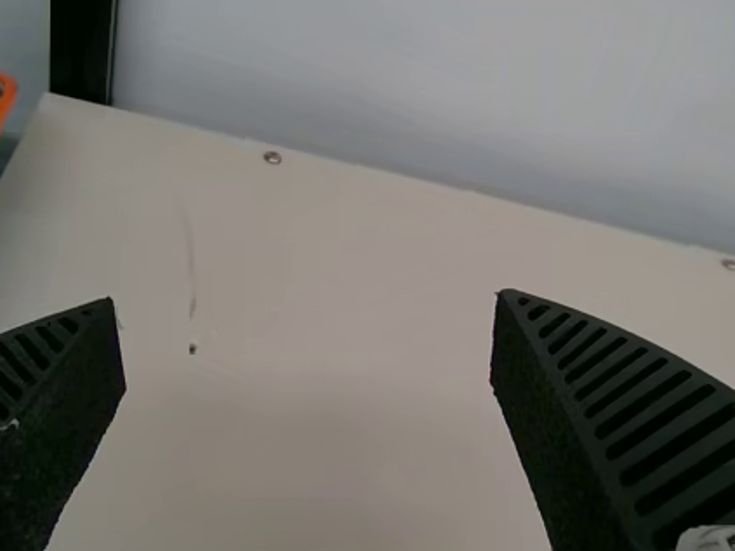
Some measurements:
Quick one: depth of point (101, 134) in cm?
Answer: about 47.3 centimeters
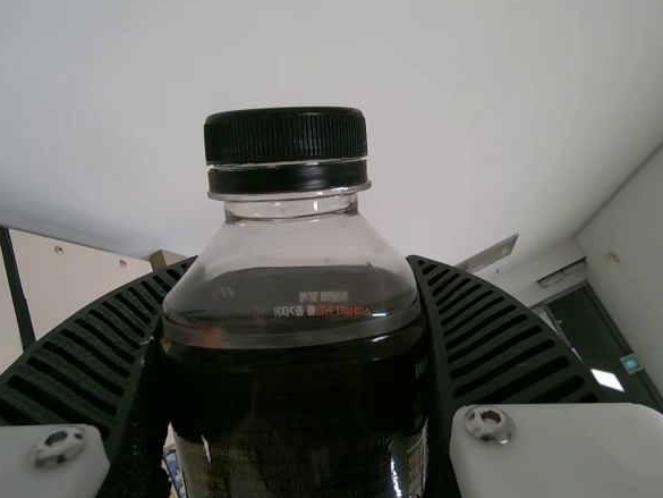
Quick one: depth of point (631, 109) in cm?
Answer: about 104.1 centimeters
